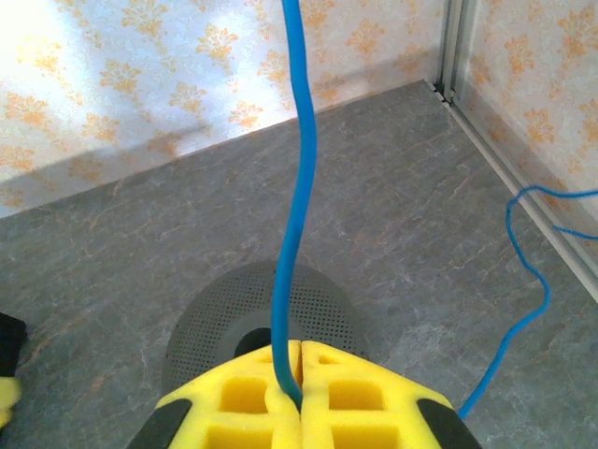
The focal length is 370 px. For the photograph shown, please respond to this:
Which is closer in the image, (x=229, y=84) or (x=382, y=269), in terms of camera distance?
(x=382, y=269)

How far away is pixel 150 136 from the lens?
592 mm

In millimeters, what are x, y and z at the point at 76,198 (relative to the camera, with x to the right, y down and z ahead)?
(-393, -39, 628)

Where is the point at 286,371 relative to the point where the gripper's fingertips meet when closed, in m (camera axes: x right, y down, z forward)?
(-0.004, -0.006, -0.023)

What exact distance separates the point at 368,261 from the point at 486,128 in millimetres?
329

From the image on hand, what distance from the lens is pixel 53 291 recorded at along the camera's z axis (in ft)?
1.723

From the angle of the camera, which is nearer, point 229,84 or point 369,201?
point 369,201

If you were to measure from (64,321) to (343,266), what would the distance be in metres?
0.384

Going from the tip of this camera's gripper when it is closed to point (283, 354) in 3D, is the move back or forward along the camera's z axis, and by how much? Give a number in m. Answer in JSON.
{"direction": "back", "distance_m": 0.025}

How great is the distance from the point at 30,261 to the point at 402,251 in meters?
0.564

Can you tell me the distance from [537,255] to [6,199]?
80.3cm

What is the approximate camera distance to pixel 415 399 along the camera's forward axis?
0.064 m

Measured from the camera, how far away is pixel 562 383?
34.0 cm

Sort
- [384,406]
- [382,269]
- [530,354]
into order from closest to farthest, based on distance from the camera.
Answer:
[384,406]
[530,354]
[382,269]

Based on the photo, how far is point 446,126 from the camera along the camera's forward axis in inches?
21.59

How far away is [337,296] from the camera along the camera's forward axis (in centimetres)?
36.2

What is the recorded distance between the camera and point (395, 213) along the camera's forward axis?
0.481 metres

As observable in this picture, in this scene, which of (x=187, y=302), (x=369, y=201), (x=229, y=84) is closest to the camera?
(x=187, y=302)

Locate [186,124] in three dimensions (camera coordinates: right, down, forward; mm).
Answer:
(-189, -157, 592)

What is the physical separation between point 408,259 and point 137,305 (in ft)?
1.167

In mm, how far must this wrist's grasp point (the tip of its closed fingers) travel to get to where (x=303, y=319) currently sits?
270

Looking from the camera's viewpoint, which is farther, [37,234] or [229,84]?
[37,234]

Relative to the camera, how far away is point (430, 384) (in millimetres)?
362

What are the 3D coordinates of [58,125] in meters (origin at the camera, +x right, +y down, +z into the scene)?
(-0.365, -0.143, 0.541)

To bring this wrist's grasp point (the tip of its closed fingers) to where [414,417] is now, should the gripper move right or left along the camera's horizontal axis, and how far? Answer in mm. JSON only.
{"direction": "right", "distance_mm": 18}

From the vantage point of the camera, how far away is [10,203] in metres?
0.625

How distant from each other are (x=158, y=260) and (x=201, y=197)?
11.5 cm
